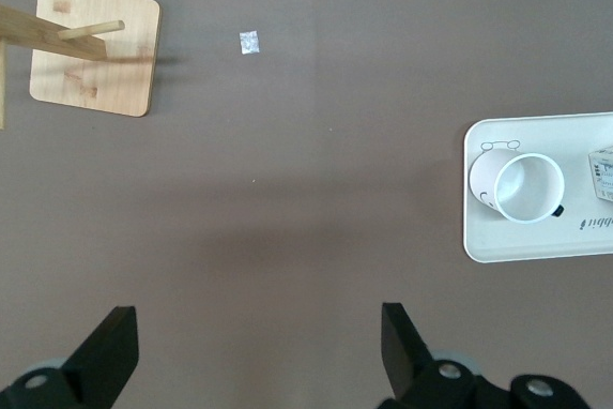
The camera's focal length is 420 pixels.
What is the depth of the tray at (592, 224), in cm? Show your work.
Actual size ≈ 21.9 cm
Edges: (541, 117), (549, 257)
Apparent size = sqrt((549 - 541)^2 + (257 - 117)^2) = 140 px
Distance = focal length * actual size / apparent size = 420 * 21.9 / 140 = 65.7 cm
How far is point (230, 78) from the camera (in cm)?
58.3
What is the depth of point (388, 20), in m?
0.581
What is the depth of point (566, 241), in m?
0.638
